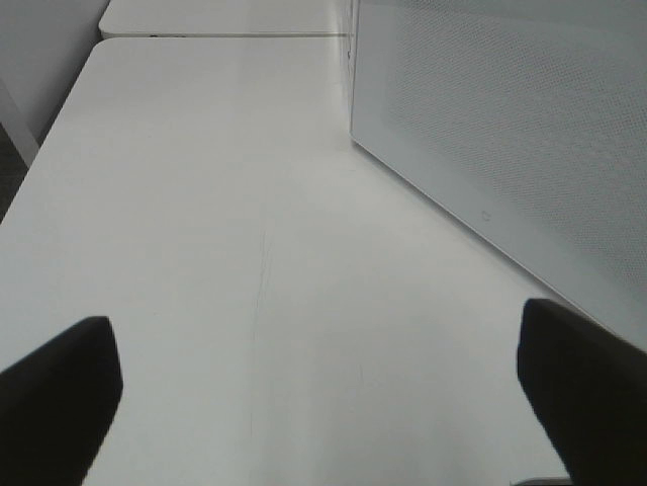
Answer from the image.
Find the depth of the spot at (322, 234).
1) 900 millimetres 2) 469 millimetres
2
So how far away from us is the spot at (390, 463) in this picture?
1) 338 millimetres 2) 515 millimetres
1
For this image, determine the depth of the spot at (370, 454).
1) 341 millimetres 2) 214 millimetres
1
